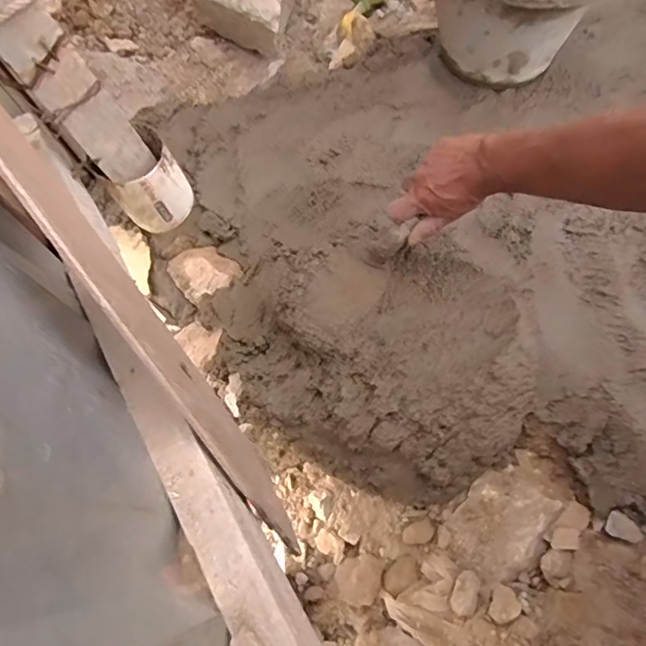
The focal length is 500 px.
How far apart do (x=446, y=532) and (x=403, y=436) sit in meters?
0.132

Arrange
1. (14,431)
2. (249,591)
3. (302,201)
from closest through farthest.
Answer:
(14,431) < (249,591) < (302,201)

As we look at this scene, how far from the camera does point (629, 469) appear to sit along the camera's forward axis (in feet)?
1.676

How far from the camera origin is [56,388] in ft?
1.096

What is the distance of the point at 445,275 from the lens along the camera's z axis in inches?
23.76

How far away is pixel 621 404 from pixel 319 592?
0.395 m

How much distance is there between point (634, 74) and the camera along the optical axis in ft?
2.329

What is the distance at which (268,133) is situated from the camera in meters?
0.739

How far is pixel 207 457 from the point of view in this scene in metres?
0.424

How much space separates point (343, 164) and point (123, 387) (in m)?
0.419

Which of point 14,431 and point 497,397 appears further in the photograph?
point 497,397

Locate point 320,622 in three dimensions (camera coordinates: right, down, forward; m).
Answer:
(0.000, 0.323, 0.530)

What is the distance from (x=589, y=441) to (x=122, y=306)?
48.6cm

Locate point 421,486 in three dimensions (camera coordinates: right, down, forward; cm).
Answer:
(10.9, 17.9, 52.7)

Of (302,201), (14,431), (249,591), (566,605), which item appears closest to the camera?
(14,431)

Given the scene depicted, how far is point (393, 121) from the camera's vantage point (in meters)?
0.723

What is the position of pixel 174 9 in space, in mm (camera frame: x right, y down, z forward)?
(-224, -486, 839)

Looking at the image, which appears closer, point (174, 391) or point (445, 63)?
point (174, 391)

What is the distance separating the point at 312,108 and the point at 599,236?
0.447 m

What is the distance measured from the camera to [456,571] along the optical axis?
0.521 metres

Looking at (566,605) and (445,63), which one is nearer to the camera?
(566,605)

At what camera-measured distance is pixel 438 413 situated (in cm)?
51.0

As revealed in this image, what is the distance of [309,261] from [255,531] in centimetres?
29.8
